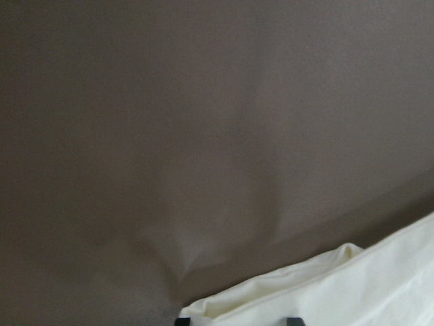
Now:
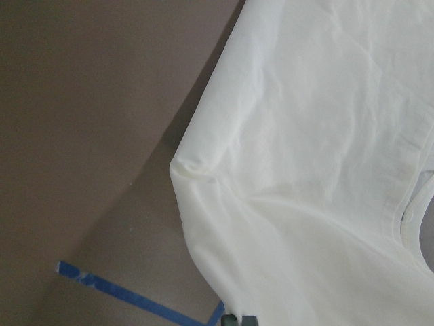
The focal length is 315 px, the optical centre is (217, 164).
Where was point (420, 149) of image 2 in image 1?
out of view
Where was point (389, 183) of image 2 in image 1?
out of view
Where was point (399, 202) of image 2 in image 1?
out of view
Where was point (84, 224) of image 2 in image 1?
out of view
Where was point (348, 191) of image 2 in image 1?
out of view
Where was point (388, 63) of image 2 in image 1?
out of view
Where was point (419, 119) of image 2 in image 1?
out of view
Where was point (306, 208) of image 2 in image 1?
out of view
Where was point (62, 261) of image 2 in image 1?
out of view
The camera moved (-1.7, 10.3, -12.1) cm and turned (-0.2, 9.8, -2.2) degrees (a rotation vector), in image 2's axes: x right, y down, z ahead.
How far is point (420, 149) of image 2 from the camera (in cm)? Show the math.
Match in image 1: out of view, so can't triangulate
Depth by eye ≈ 39.4 cm
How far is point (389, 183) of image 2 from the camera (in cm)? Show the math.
Match in image 1: out of view, so can't triangulate
Depth by eye ≈ 38.3 cm
